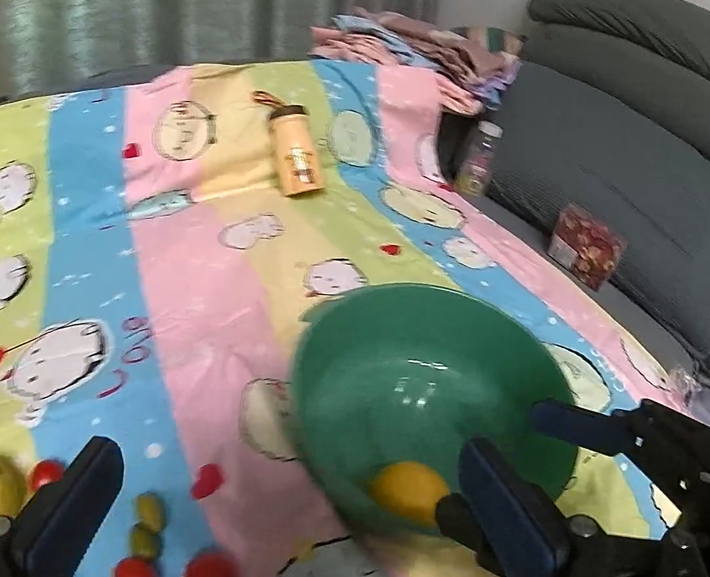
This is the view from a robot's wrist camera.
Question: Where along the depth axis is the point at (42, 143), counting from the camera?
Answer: about 422 millimeters

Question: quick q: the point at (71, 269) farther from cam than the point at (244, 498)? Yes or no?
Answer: yes

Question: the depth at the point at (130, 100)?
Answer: about 496 millimeters

